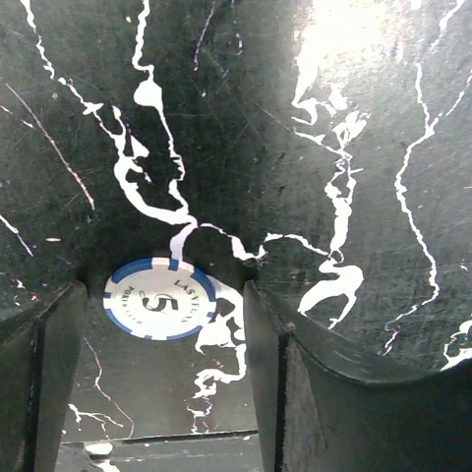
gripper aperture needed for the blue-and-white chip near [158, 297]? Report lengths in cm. 3.9 cm
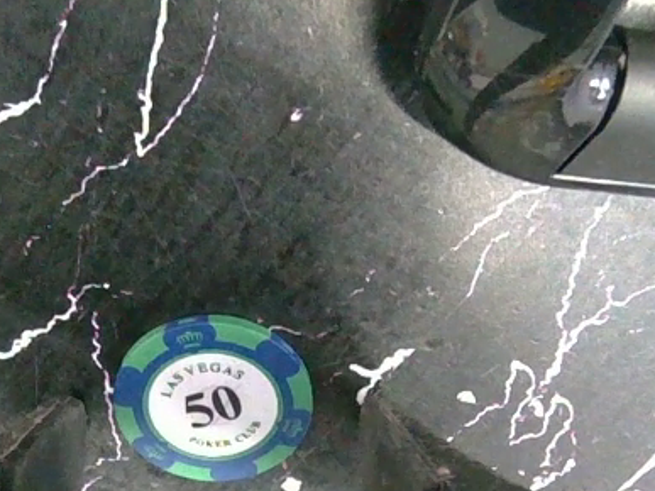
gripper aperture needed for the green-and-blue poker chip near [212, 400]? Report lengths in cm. 3.9 cm
